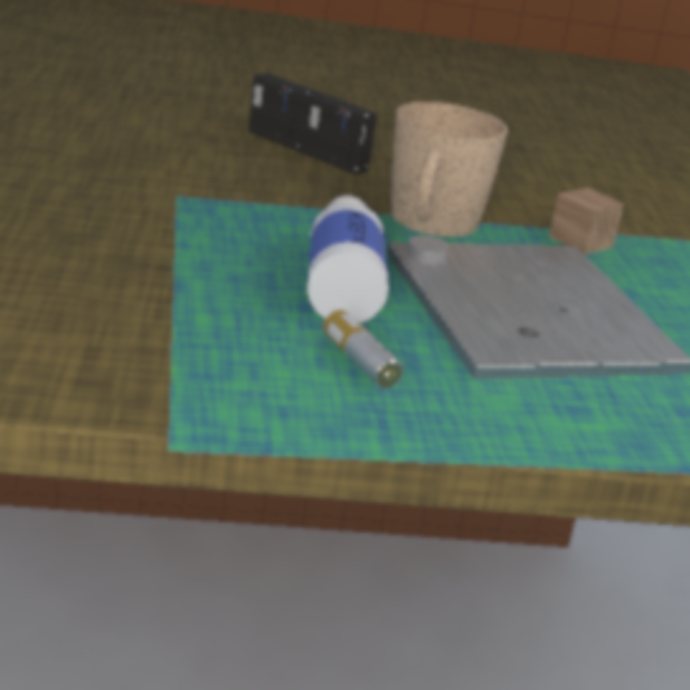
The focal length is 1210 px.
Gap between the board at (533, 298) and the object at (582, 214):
1.2 cm
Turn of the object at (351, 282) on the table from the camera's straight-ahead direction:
4 degrees
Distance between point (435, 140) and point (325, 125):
16.0 cm
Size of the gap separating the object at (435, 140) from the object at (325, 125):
5.5 cm
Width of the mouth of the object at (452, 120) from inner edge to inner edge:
7.9 cm
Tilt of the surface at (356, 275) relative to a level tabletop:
90 degrees
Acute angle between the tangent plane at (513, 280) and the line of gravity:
90 degrees
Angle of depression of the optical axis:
28 degrees
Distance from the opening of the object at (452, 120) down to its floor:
7.5 cm
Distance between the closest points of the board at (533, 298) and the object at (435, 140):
2.0 cm
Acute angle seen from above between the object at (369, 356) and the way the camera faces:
32 degrees
